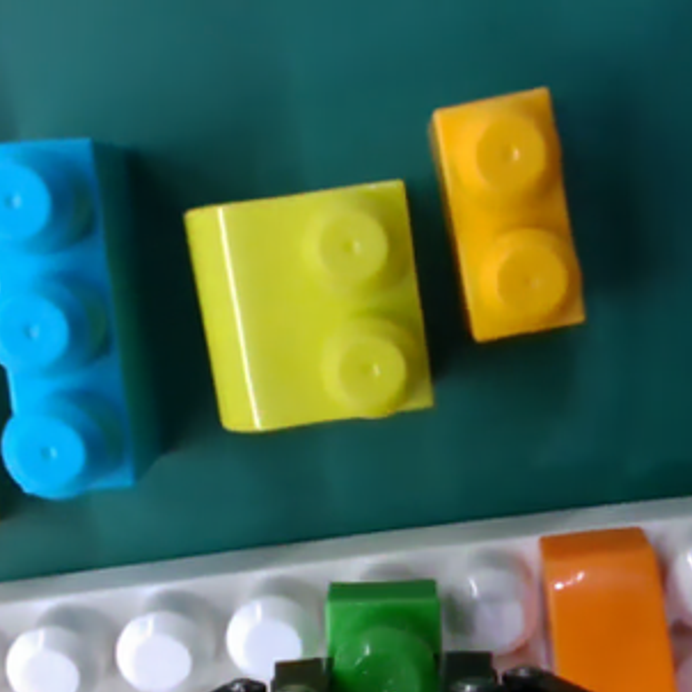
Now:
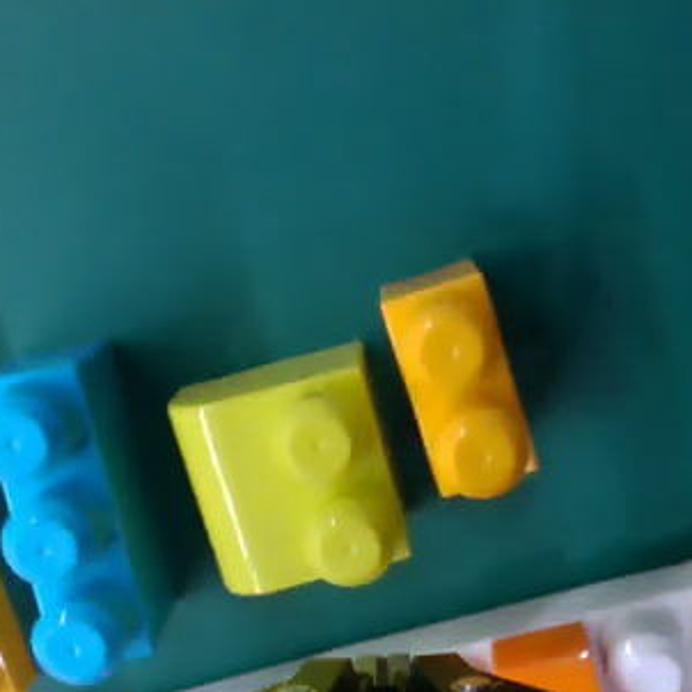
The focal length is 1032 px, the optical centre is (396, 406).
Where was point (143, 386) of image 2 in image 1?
[156, 204]
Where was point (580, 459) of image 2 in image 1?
[624, 342]
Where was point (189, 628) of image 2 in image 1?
[173, 483]
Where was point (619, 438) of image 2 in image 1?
[669, 323]
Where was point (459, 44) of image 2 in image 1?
out of view
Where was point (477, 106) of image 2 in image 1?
out of view
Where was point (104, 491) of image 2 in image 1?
[103, 288]
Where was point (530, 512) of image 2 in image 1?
[563, 395]
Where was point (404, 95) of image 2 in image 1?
out of view
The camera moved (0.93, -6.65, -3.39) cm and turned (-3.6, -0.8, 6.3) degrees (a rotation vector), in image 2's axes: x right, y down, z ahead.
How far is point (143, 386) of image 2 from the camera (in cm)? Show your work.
Match in image 1: (156, 204)
Lens distortion: small
Corrected for the turn = (156, 204) rotated by (3.6, 0.8, -6.3) degrees = (143, 164)
Parallax in y = 164 - 386 = -222 px
Pixels from centre = 164 - 406 = -242 px
Depth = (focal length * move down - pixels from centre * move ahead) / parallax = (1032 * (-6.65) - (-242) * (-3.39)) / (-222) = (-6862.8 - 820.38) / (-222) = -7683.18 / (-222) = 34.6 cm
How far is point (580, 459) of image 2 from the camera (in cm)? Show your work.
Match in image 1: (624, 342)
Lens distortion: small
Corrected for the turn = (624, 342) rotated by (3.6, 0.8, -6.3) degrees = (629, 251)
Parallax in y = 251 - 459 = -208 px
Pixels from centre = 251 - 406 = -155 px
Depth = (focal length * move down - pixels from centre * move ahead) / parallax = (1032 * (-6.65) - (-155) * (-3.39)) / (-208) = (-6862.8 - 525.45) / (-208) = -7388.25 / (-208) = 35.5 cm
